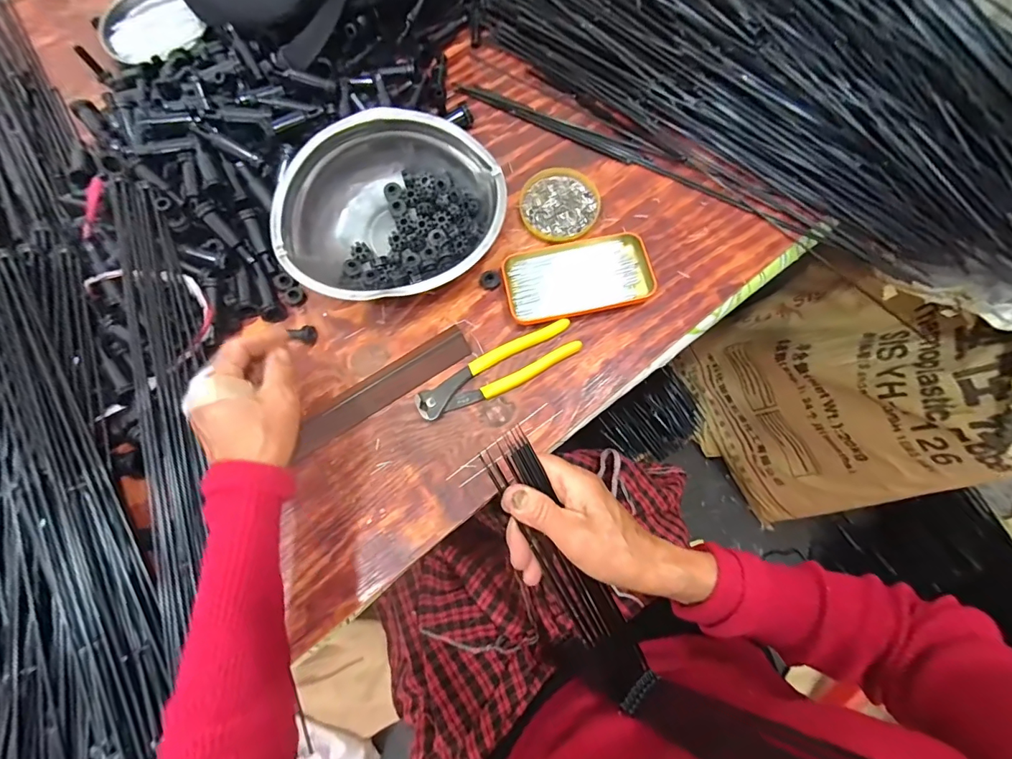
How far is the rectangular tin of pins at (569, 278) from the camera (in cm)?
45.9
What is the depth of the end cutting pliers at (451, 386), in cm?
43.5
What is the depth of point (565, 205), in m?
0.483
